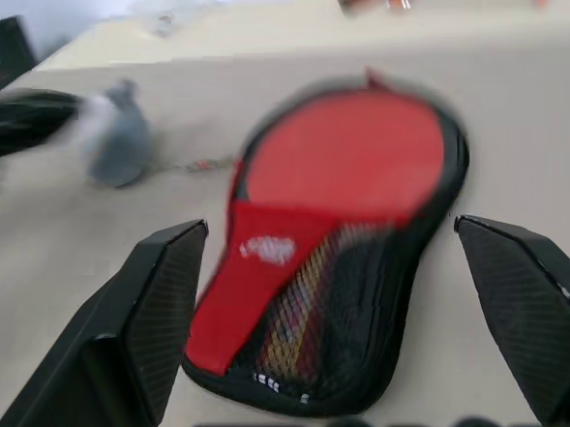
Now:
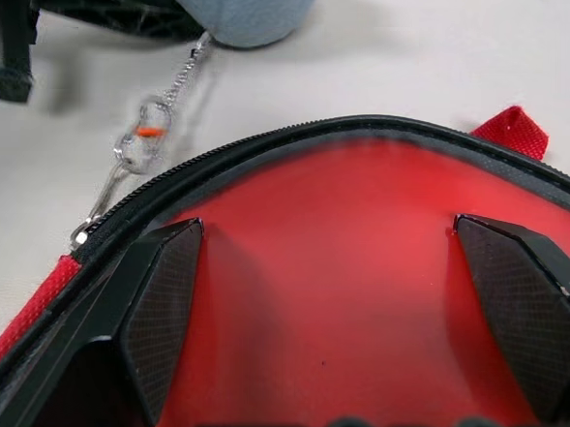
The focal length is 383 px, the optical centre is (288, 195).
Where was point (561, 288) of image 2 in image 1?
on the gripper
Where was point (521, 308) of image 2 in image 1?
on the gripper
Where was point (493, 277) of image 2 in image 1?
on the gripper
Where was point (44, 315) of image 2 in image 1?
on the gripper
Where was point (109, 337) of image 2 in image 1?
on the gripper
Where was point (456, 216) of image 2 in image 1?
on the gripper
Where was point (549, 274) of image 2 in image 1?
on the gripper
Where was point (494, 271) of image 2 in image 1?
on the gripper
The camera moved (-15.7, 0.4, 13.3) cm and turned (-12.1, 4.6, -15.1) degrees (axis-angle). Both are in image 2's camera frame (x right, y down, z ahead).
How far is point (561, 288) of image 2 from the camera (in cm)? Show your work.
Same point in image 1: it moves with the camera, so can't triangulate
Depth by eye ~ 6.4 cm
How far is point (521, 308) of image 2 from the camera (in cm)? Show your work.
Same point in image 1: it moves with the camera, so can't triangulate
Depth by eye ~ 7.3 cm
